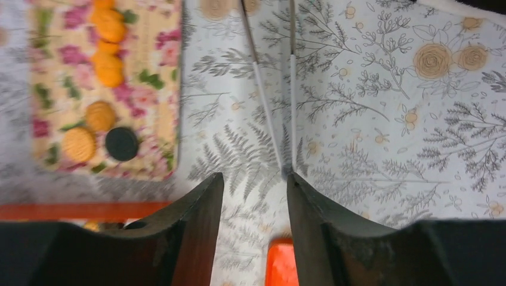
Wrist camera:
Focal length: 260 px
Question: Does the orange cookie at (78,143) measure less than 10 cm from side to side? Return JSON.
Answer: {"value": true}

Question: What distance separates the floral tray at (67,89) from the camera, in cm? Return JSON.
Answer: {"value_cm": 35.1}

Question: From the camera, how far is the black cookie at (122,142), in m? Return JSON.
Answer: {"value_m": 0.335}

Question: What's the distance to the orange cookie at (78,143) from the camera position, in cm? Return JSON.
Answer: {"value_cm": 34.5}

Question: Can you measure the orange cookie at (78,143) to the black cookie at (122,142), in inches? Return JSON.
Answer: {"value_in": 2.6}

